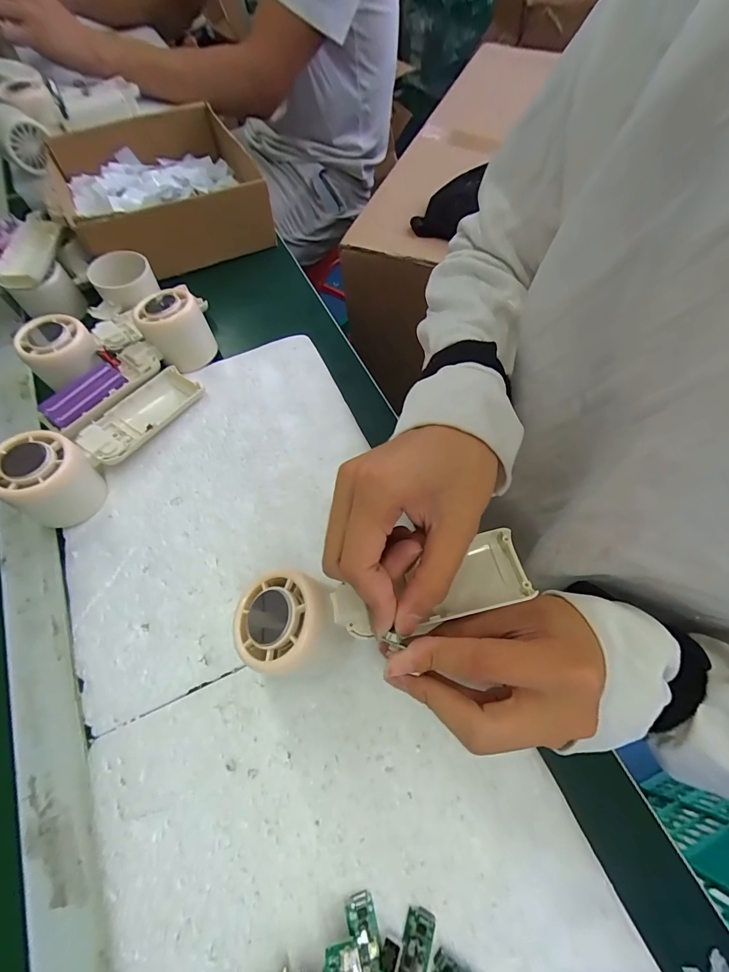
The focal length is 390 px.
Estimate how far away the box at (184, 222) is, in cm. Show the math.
Edge pixels: (57, 218), (257, 168)
Physical size ~ 24.8 cm
Apparent size = sqrt((257 - 57)**2 + (218 - 168)**2) = 206 px
Distance from the camera = focal length * physical size / apparent size = 390 * 24.8 / 206 = 47.0 cm
